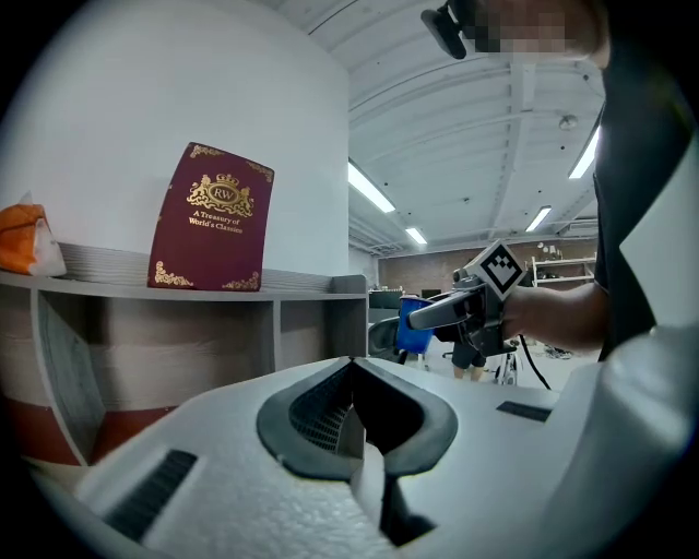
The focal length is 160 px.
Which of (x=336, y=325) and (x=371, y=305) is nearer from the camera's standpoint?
(x=336, y=325)

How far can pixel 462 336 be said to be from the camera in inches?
9.18

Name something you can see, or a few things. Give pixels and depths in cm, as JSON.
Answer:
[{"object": "cup", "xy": [411, 340], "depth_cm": 22.0}]

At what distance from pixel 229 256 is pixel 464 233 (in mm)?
4738

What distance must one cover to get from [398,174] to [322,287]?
2319 mm

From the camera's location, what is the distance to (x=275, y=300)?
0.231 metres

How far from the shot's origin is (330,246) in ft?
1.736

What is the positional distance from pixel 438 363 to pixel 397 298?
1.405 meters

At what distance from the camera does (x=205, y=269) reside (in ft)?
0.590

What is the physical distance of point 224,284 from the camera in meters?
0.197

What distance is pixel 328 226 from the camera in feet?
1.724

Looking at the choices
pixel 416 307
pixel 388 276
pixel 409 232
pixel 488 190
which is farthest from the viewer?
pixel 388 276

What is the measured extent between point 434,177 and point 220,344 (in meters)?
2.816

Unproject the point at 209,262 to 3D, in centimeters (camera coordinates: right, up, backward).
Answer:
(-18.9, 1.9, -18.4)

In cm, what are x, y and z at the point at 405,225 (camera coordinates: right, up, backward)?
(131.5, 119.2, -359.5)

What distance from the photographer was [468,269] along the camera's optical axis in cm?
22.2

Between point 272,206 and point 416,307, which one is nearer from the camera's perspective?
point 416,307

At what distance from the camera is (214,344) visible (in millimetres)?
248
